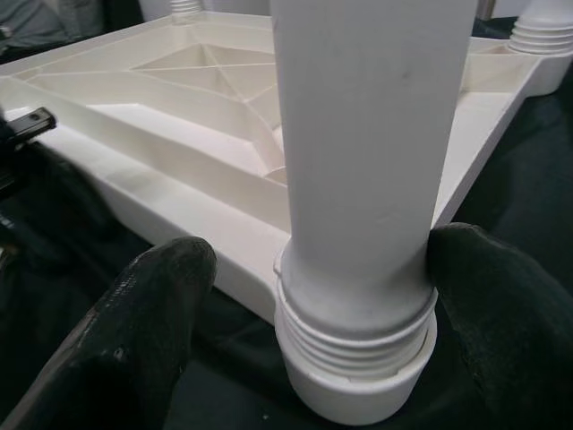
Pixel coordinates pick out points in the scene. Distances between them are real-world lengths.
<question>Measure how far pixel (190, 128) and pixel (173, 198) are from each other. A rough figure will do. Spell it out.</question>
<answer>ten centimetres</answer>
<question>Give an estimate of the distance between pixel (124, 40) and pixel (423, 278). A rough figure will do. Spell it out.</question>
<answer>forty-three centimetres</answer>
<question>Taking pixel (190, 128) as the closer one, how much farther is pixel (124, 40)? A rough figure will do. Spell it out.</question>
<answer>eleven centimetres</answer>
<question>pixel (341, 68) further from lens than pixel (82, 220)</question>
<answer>no</answer>
